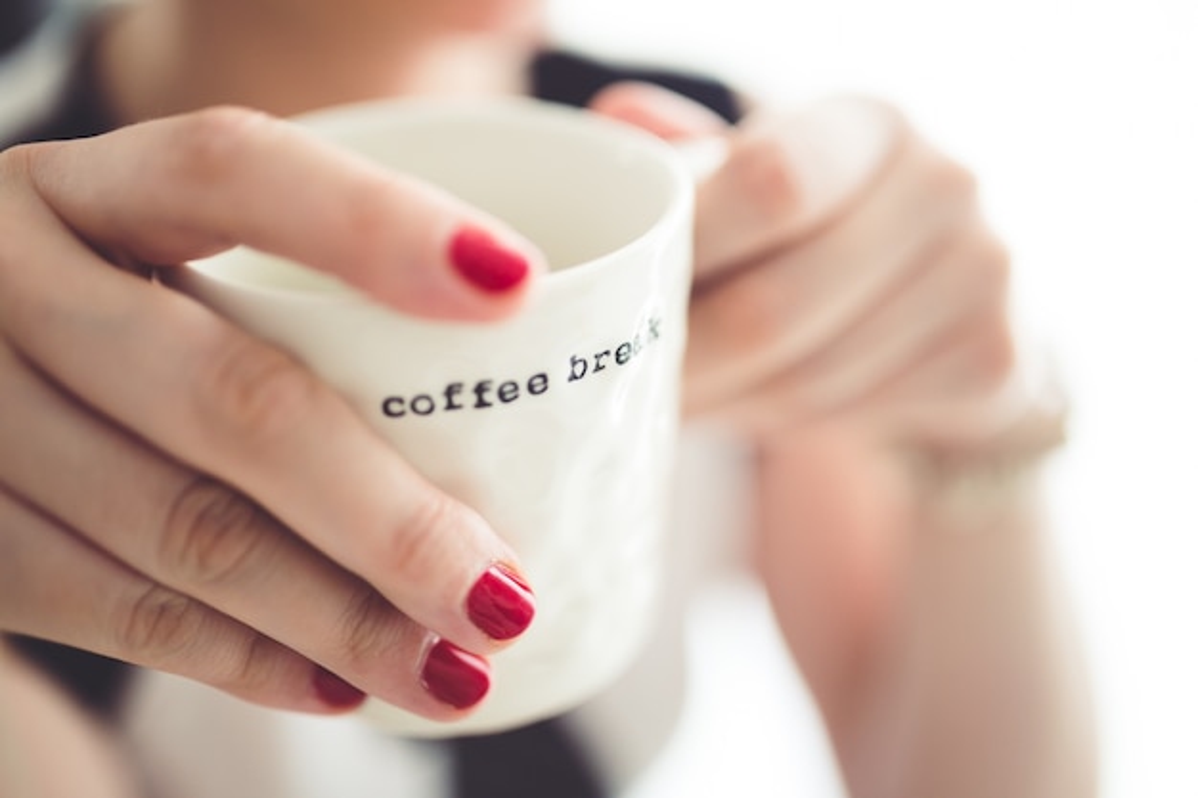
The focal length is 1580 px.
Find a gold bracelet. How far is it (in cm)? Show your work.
Pixel: (998, 456)
Endpoints: (934, 502), (1068, 404)
Span in pixels = sqrt((1068 - 934)**2 + (502 - 404)**2) = 166 px
True span ~ 4.1 cm
Depth = focal length * true span / span in pixels = 1580 * 4.1 / 166 = 39.0 cm
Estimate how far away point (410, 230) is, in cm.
21.1
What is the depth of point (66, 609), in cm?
23.9
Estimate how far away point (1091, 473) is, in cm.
42.8
